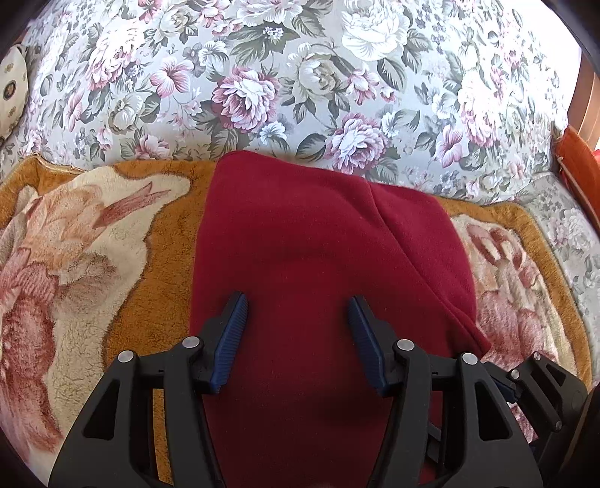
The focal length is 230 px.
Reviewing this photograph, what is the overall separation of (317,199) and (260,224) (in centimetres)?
4.6

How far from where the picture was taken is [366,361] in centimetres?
8.2

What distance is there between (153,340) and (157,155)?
252 mm

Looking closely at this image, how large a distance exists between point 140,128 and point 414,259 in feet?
1.14

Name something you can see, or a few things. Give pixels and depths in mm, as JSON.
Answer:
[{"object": "plush orange blanket", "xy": [149, 270], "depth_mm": 154}, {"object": "folded red garment", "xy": [319, 263], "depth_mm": 129}]

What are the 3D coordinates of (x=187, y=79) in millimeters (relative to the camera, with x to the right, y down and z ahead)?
(-138, -208, 210)

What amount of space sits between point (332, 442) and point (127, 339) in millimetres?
138

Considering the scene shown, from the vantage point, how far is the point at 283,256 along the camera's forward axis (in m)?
0.13

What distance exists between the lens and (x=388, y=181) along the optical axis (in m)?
0.31

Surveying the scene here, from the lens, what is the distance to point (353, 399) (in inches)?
3.59

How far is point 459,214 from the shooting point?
0.29m

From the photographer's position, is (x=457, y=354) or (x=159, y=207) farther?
(x=159, y=207)

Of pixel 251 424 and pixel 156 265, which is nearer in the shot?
pixel 251 424

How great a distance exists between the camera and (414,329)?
11.1cm

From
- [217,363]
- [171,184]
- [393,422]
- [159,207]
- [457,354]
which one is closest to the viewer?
[393,422]

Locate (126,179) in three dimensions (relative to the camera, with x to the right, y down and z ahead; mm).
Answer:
(-213, -83, 223)

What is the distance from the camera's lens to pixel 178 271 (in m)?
0.16

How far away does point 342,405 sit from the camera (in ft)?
0.29
